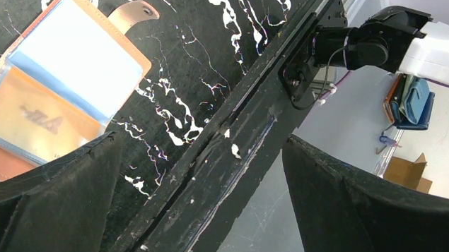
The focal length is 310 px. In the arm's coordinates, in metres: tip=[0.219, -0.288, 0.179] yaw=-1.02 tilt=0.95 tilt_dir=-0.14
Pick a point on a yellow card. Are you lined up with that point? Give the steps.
Yellow card: pixel (28, 118)
Going straight down, the gripper lands at: (83, 96)
Offset right in the picture ~ -0.048 m
Offset up in the picture ~ -0.008 m
Picture right, in the arm's axes = (cos(yaw), sin(yaw)) = (cos(-1.02), sin(-1.02)) = (0.523, -0.852)
Picture up, in the arm's axes = (-sin(yaw), cos(yaw)) = (0.852, 0.523)
Move = offset right * picture right + offset up * picture up = -0.048 * (0.523, -0.852) + (-0.008) * (0.852, 0.523) = (-0.032, 0.037) m
Goal = tip + move = (0.219, -0.288) + (-0.032, 0.037) = (0.187, -0.251) m
Length of the move = sqrt((-0.032)**2 + 0.037**2) = 0.049 m
Lined up (within 0.02 m)? 0.049 >= 0.02, so no
